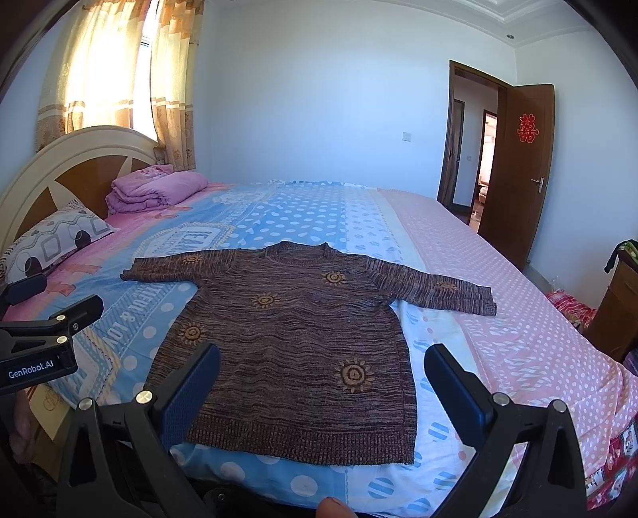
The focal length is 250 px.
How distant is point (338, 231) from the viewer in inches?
30.78

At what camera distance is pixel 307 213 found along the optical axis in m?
0.95

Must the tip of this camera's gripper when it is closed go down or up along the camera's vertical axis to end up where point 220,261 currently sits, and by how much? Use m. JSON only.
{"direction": "up", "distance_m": 0.070}

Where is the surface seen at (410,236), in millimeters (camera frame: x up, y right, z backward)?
(128, 302, -793)

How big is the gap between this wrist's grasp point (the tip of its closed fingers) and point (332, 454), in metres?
0.20

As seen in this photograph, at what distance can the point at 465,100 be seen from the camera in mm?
2855

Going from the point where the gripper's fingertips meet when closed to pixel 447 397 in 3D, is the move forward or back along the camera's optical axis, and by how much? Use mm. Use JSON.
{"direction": "back", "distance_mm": 47}

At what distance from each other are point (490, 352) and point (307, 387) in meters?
0.33

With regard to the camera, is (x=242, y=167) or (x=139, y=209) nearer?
(x=139, y=209)

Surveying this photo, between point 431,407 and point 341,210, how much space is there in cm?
86.3

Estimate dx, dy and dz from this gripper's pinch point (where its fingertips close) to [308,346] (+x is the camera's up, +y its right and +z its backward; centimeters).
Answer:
(-7.3, -2.2, -22.8)

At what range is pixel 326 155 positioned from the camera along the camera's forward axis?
2258 millimetres

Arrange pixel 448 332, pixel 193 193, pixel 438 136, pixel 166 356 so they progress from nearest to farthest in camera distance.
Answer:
pixel 166 356
pixel 448 332
pixel 193 193
pixel 438 136

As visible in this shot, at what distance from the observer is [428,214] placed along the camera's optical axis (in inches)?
42.76

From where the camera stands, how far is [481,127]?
3083 mm

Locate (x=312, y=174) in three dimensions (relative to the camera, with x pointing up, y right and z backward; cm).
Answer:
(101.5, -9.7, -235.4)

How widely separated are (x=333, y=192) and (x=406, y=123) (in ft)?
4.91

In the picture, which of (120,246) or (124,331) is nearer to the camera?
(124,331)

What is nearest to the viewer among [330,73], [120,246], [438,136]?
[120,246]

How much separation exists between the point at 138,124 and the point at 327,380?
1814mm

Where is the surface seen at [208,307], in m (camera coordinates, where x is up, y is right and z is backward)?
(-0.063, -0.217, -0.433)

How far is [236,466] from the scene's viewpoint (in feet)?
0.68

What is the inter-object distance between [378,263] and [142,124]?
5.637 ft

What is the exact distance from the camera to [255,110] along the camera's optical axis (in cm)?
203.1

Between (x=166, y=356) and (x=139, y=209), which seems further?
(x=139, y=209)

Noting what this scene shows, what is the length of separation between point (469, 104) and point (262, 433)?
4861mm

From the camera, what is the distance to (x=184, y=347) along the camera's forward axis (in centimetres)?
34.1
